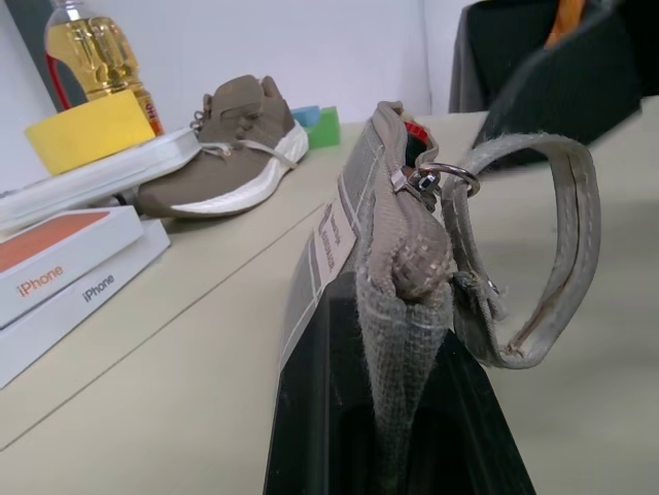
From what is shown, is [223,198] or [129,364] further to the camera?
[223,198]

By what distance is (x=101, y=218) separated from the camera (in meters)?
0.311

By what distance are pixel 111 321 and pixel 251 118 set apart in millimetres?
267

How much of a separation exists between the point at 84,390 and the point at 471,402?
0.732 feet

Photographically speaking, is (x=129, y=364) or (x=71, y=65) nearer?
(x=129, y=364)

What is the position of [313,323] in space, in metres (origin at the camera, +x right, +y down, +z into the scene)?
(-0.003, 0.012, 0.069)

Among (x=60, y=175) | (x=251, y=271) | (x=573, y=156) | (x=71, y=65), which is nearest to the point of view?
(x=573, y=156)

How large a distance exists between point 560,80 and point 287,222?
0.288m

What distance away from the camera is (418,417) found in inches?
2.37

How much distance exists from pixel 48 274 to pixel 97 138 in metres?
0.182

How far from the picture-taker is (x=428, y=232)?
0.066 metres

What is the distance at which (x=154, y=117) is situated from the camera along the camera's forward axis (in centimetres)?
54.9

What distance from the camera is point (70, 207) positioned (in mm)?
367

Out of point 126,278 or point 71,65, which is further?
point 71,65

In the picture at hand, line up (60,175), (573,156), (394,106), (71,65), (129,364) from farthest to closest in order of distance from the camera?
(71,65)
(60,175)
(129,364)
(394,106)
(573,156)

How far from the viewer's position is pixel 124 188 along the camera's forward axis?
36.4 centimetres

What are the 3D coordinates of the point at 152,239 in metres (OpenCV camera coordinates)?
(-0.153, -0.009, 0.353)

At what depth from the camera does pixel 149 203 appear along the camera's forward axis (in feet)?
1.230

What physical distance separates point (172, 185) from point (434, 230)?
35.1 cm

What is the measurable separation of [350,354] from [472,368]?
2.0 cm

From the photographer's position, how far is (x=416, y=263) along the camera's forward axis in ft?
0.201

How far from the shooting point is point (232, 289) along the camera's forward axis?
28.0cm

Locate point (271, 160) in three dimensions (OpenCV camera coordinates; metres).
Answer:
(-0.065, -0.101, 0.460)
